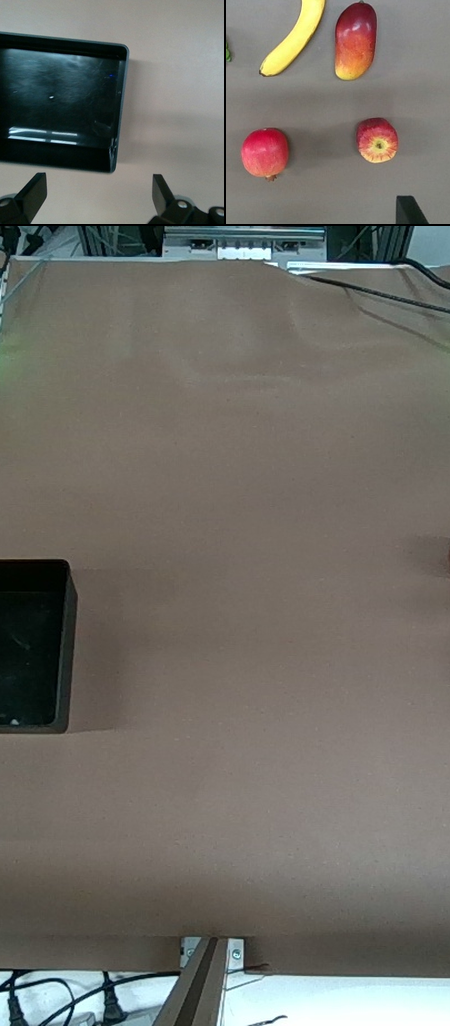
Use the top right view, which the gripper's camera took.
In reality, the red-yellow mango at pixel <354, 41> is 6.0 centimetres wide.
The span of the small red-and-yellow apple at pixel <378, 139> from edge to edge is 6.3 centimetres.
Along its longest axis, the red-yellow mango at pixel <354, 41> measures 11.5 centimetres.
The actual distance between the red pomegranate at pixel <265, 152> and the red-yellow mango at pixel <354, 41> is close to 22.1 centimetres.
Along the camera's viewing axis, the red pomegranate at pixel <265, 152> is 54.0 centimetres out.
